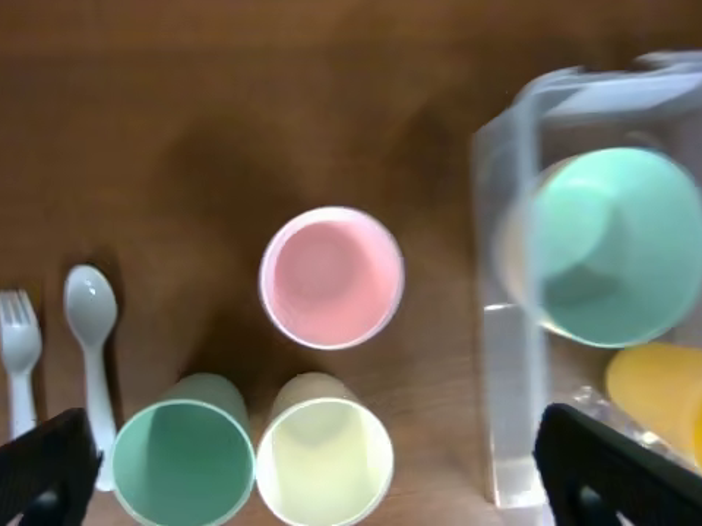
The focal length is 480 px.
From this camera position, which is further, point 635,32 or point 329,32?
point 635,32

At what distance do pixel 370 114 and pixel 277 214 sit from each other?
99mm

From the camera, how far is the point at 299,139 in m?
0.340

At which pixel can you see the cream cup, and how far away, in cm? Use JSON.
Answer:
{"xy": [323, 460], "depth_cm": 31.4}

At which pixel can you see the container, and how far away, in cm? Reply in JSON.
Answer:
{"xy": [512, 364], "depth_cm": 37.0}

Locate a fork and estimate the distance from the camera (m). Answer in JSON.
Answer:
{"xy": [18, 351], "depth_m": 0.316}

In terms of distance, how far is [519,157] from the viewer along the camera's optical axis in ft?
0.851

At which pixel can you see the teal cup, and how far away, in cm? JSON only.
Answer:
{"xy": [182, 466], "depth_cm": 30.9}

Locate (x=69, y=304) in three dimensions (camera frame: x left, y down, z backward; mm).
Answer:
(198, 29, -321)

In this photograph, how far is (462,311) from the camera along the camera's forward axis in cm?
36.2

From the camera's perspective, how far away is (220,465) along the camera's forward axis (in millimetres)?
308

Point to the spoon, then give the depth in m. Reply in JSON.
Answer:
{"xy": [91, 316], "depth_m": 0.323}

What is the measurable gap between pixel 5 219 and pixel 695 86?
0.451m

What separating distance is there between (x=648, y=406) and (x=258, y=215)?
0.973 feet

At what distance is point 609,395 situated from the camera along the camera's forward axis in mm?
377

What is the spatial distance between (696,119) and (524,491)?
0.317 meters

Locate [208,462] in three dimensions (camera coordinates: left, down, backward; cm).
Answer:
(9.6, 13.5, -31.4)

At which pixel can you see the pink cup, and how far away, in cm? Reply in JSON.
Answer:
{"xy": [332, 278], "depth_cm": 34.4}

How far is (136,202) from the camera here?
1.076 ft

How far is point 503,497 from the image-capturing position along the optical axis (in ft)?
1.229

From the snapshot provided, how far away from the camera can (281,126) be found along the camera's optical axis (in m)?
0.338

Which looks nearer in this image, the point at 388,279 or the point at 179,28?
the point at 388,279

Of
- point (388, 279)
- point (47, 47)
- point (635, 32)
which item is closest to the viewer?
point (388, 279)
